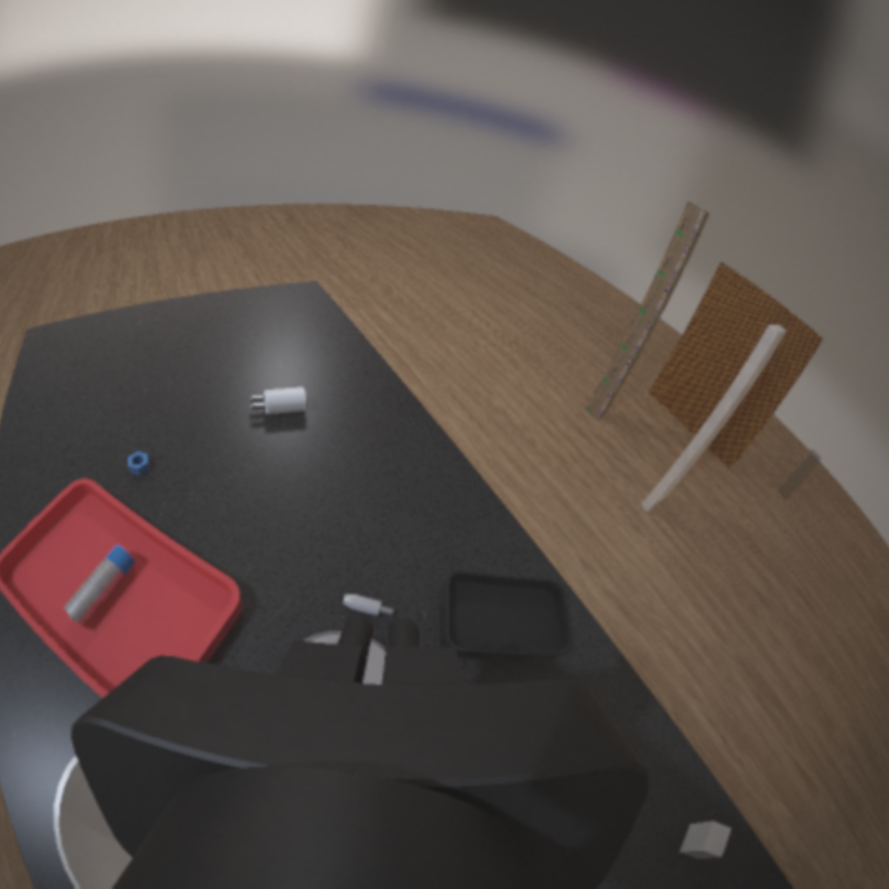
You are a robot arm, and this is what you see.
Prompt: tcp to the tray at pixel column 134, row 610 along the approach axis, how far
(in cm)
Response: The tray at pixel column 134, row 610 is 9.9 cm ahead.

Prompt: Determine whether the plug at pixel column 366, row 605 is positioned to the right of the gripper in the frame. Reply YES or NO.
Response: NO

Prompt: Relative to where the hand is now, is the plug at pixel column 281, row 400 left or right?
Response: The plug at pixel column 281, row 400? left.

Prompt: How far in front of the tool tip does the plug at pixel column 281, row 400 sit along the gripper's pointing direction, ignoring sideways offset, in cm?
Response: The plug at pixel column 281, row 400: 27.6 cm.

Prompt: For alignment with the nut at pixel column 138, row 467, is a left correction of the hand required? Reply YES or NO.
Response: YES

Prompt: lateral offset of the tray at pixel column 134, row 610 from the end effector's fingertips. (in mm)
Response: My estimate is 194 mm left.

